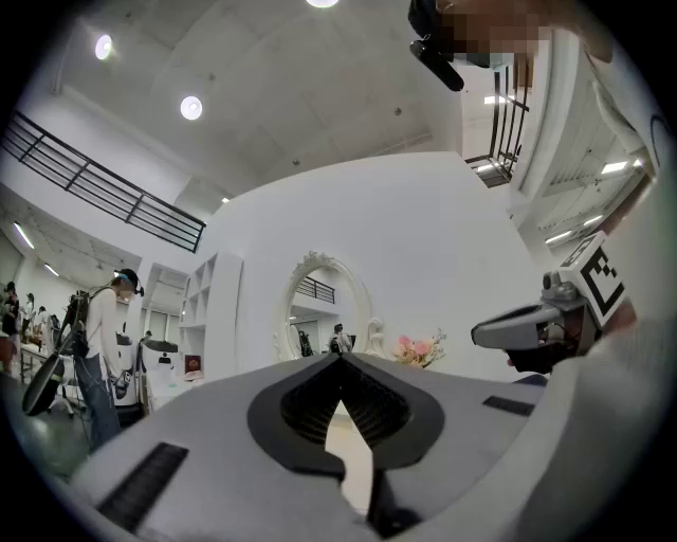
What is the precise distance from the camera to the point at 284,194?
1502 mm

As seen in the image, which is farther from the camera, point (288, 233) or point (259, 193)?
point (259, 193)

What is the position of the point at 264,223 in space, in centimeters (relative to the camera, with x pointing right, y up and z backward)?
(-74.0, 46.7, -145.6)

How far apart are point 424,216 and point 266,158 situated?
16.075 feet

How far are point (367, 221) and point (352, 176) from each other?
0.488 metres

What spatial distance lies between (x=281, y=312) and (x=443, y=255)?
0.924 m

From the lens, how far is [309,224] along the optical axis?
3.664 feet

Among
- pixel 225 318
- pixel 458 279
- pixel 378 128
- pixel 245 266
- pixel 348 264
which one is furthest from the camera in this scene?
pixel 378 128

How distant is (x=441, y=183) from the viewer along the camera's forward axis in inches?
29.61

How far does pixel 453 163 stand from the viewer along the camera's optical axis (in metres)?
0.755

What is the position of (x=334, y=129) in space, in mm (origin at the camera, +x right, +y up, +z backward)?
(-137, 3771, -3427)

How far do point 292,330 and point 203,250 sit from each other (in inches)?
107.89

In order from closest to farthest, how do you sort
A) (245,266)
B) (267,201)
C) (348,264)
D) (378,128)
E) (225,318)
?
(348,264) → (225,318) → (245,266) → (267,201) → (378,128)

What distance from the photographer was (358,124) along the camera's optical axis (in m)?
3.317

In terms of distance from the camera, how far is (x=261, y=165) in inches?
153.24

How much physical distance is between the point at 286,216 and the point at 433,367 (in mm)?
1436

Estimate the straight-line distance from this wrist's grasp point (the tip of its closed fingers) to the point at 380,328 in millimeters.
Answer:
607

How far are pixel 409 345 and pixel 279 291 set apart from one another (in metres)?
0.856

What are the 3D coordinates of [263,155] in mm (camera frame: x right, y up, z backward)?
(-2124, 3250, -3636)

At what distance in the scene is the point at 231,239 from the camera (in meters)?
1.779

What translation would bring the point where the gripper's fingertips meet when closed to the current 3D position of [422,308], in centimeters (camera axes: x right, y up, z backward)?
(33.5, -10.2, -50.0)

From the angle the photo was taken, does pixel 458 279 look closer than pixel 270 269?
Yes

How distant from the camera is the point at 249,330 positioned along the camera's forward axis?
1065 mm

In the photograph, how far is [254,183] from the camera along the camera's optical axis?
4.229 meters

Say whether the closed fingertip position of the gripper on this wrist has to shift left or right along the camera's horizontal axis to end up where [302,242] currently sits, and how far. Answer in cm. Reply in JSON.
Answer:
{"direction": "left", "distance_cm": 27.2}

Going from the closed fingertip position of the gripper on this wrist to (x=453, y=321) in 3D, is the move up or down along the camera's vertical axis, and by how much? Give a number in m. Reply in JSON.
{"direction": "down", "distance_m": 0.144}

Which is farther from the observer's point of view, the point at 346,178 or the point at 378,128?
the point at 378,128
